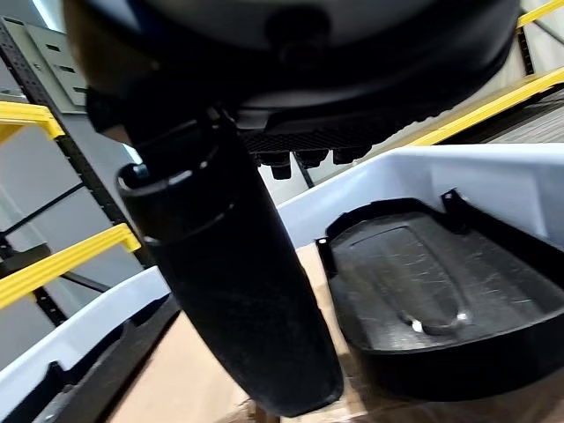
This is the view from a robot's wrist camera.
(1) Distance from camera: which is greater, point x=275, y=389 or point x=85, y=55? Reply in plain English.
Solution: Looks like point x=275, y=389.
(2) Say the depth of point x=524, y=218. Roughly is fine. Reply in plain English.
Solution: 15 centimetres from the camera.
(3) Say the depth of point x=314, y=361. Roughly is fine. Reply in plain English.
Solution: Depth: 9 centimetres.
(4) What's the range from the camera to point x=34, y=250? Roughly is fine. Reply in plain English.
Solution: Looks like 70 centimetres.
